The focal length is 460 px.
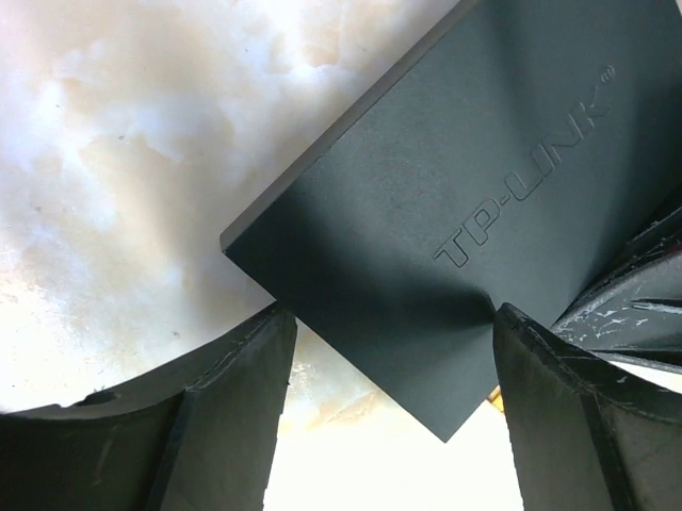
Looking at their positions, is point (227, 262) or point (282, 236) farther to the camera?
point (227, 262)

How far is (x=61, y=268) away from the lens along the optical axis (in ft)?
0.446

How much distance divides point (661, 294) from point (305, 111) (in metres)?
0.136

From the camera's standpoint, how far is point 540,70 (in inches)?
5.19

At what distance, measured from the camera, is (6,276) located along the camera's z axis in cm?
13.3

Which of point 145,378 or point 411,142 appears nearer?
point 145,378

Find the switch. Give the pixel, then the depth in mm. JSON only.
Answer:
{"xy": [464, 181], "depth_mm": 134}

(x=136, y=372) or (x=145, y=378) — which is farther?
(x=136, y=372)

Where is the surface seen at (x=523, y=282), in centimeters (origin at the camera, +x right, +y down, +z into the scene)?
(6.1, 0.9, 14.8)

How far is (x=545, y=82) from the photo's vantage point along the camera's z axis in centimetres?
13.3

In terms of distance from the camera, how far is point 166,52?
130 millimetres

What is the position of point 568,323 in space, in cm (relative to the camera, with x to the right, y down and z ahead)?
(8.1, 2.4, 15.6)

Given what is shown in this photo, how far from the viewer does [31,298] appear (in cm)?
13.6

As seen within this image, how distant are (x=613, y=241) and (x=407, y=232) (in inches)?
3.16

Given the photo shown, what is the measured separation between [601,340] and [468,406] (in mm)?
57

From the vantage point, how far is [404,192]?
0.130m

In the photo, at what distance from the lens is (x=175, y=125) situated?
0.135 m

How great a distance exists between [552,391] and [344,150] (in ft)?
0.253
